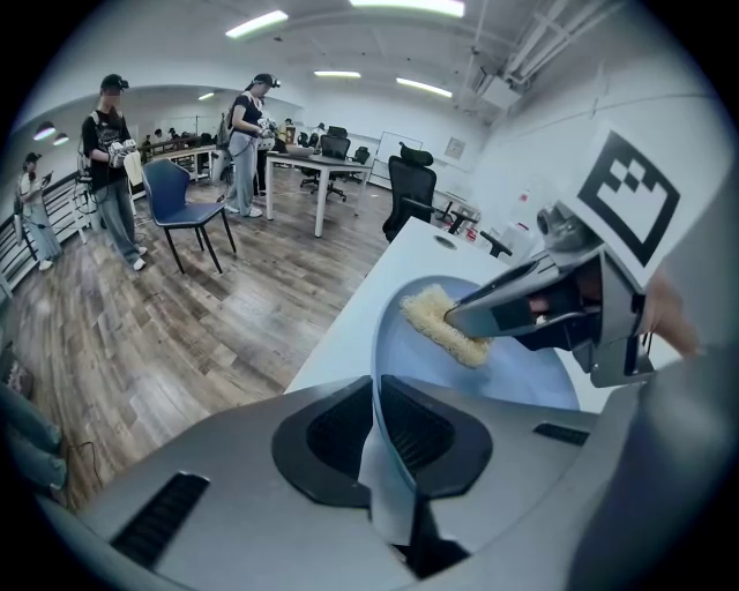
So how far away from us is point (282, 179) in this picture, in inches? 129.1 in
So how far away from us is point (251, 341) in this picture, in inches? 32.5 in
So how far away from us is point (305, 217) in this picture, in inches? 81.2 in
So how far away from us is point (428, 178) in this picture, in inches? 51.4 in
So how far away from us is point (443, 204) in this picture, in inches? 178.4 in
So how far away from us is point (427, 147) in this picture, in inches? 150.6 in
